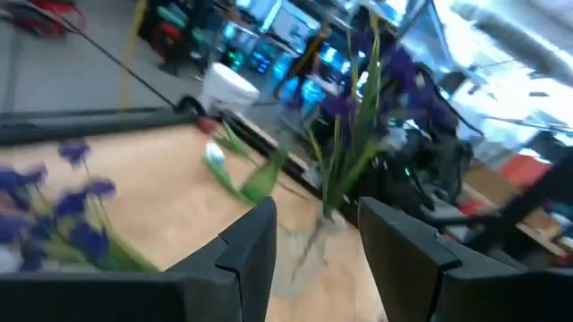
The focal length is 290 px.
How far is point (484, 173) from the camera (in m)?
2.419
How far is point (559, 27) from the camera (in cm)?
337.9
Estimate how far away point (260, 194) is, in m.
0.550
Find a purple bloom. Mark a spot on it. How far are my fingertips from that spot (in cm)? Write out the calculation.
Where the fingertips would meet: at (316, 214), depth ≈ 11.0 cm
Purple bloom: at (90, 240), depth ≈ 26.9 cm
Forward = object depth − fingertip depth = 26.9 − 11.0 = 15.9 cm
Right of the fingertips ≈ -19.6 cm
Down from the fingertips ≈ 5.3 cm
Straight-line distance = √(forward² + right² + down²) = √(15.9² + (-19.6)² + 5.3²) = 25.8 cm
